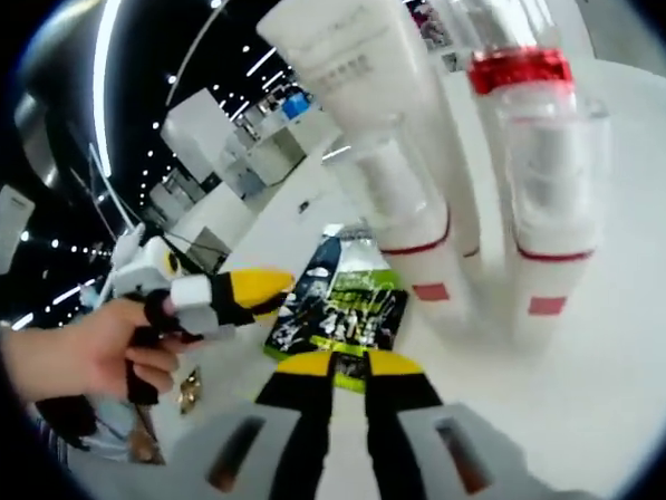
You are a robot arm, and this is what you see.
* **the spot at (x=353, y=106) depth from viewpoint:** 2.9 inches
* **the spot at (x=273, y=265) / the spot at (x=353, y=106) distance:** 10.0 inches
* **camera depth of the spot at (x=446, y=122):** 2.6 inches
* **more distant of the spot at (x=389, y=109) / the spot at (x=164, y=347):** the spot at (x=164, y=347)
